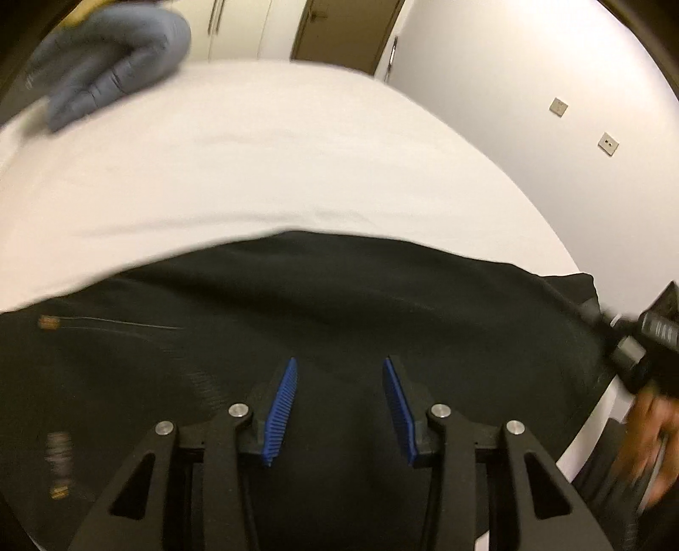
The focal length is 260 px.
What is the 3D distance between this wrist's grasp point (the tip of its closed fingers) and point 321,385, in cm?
2.3

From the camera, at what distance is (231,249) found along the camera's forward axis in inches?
6.83

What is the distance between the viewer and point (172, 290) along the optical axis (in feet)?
0.493

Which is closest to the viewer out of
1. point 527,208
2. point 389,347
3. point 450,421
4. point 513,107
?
point 450,421

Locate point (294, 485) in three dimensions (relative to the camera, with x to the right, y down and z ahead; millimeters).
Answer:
(-23, 96, 103)

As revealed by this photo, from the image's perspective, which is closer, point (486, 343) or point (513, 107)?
point (486, 343)

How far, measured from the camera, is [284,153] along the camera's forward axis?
0.272m

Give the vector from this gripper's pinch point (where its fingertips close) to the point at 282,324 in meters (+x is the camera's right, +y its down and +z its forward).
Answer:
(-0.034, -0.016, 0.022)

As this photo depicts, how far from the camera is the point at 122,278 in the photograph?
14.0 centimetres

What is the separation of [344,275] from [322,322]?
38 millimetres

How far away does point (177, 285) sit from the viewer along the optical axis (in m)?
0.152

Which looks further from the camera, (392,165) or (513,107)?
(513,107)

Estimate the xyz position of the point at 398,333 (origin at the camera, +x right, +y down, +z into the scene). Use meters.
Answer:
(0.038, 0.026, 0.165)

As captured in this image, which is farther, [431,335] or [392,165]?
[392,165]

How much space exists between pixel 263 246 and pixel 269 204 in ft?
0.193

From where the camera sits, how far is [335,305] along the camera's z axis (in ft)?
0.533

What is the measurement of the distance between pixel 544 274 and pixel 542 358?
0.504 feet

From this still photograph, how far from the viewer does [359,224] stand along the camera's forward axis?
227 millimetres

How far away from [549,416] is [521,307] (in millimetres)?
109

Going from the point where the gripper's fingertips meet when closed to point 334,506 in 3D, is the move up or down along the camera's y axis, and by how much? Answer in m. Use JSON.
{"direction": "down", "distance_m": 0.074}

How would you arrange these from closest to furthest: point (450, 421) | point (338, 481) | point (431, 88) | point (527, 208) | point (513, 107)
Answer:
1. point (450, 421)
2. point (338, 481)
3. point (527, 208)
4. point (513, 107)
5. point (431, 88)

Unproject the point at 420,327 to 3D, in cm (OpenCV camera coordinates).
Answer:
(5.4, 2.3, 17.1)

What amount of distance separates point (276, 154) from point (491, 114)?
175.9 centimetres

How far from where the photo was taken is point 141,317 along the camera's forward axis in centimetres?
13.2

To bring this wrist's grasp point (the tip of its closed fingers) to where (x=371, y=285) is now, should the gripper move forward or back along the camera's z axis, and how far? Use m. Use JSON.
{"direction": "forward", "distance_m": 0.048}

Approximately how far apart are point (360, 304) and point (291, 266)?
0.052 m

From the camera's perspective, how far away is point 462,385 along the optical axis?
0.156m
